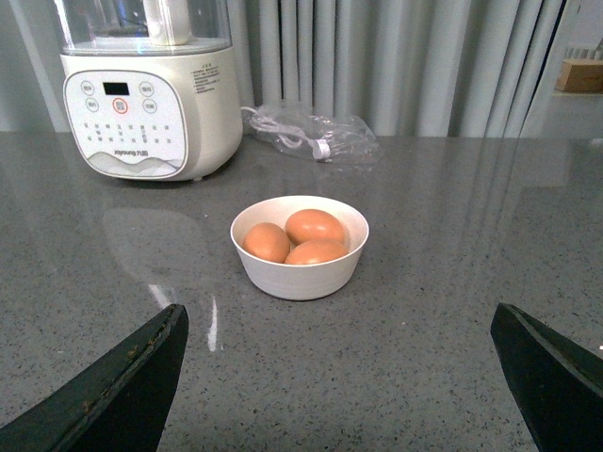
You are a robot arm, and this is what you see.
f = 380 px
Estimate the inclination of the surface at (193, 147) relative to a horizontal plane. 85 deg
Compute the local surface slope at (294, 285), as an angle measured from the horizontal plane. 75 deg
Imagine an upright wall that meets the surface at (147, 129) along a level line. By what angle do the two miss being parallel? 1 deg
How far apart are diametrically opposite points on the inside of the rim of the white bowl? 0.109m
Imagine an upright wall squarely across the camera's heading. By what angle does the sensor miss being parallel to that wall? 30 deg
